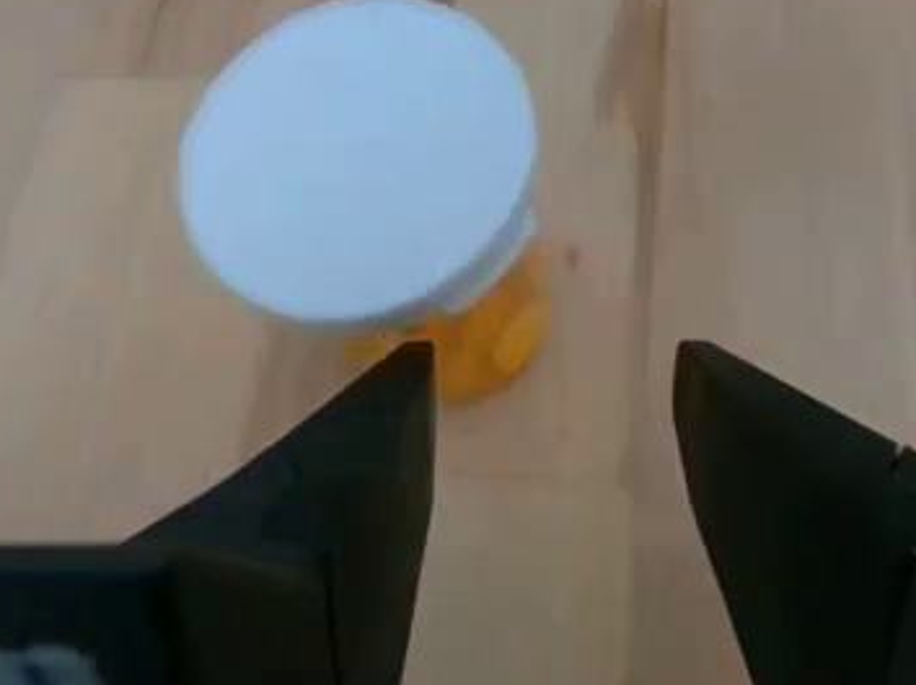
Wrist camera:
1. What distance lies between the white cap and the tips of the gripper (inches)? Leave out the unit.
1.5
